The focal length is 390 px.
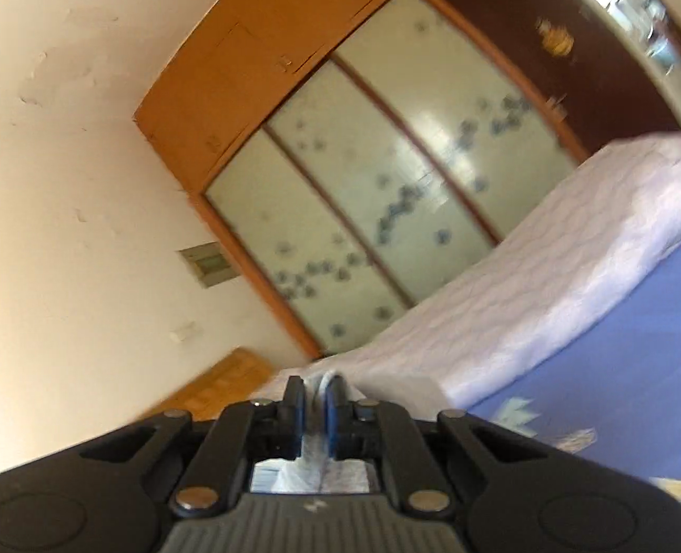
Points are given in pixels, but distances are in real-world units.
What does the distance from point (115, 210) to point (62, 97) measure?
2.743 feet

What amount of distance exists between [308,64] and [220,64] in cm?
62.6

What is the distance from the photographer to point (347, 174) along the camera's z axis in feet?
7.27

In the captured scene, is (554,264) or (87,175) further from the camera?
(87,175)

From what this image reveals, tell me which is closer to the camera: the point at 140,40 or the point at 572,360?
the point at 572,360

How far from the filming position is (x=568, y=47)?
178.8 centimetres

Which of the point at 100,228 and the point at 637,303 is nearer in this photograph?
the point at 637,303

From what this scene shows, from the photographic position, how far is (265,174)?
7.833ft

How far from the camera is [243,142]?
2347 mm

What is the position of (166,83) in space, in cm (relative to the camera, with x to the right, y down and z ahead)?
(-121.0, -139.1, 237.4)

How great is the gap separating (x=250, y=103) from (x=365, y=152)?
80.2 cm

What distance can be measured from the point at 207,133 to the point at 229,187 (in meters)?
0.40

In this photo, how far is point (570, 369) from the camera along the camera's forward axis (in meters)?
0.61

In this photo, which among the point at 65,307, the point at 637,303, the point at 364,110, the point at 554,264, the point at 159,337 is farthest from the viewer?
the point at 364,110

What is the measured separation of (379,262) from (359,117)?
33.04 inches

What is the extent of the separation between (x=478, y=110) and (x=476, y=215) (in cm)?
57.3

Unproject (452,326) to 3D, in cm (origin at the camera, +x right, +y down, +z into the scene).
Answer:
(32.1, 14.1, 109.2)

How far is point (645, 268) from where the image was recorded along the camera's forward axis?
24.56 inches

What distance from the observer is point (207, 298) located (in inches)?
84.07

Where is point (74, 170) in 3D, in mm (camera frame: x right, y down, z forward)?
(-1525, -640, 1851)

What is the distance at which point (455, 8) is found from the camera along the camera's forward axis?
1.79m

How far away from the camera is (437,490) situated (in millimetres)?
58

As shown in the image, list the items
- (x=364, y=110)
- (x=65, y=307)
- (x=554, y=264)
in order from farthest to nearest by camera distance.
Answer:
(x=364, y=110) → (x=65, y=307) → (x=554, y=264)
